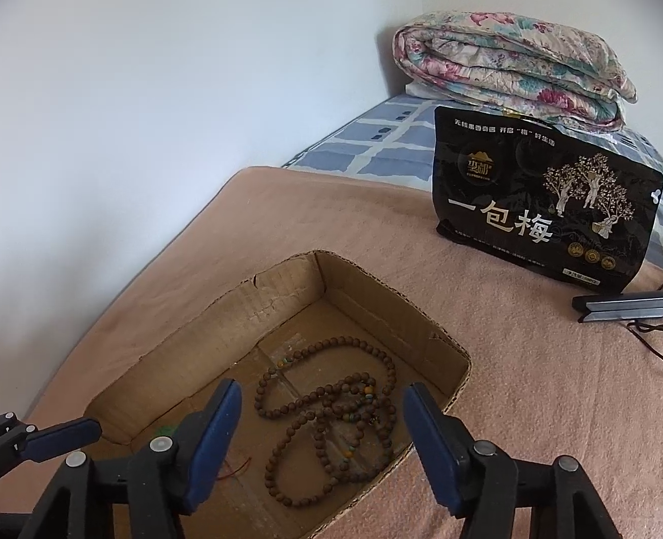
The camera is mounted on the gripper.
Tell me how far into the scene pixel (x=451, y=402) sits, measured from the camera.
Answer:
0.15 m
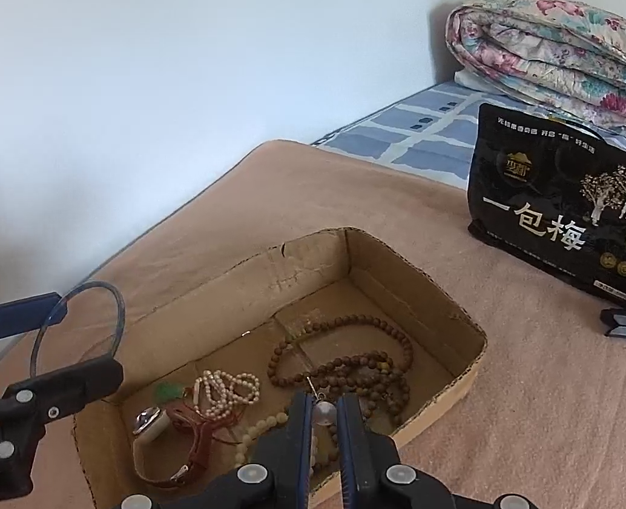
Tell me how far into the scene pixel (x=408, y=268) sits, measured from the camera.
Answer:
0.27 m
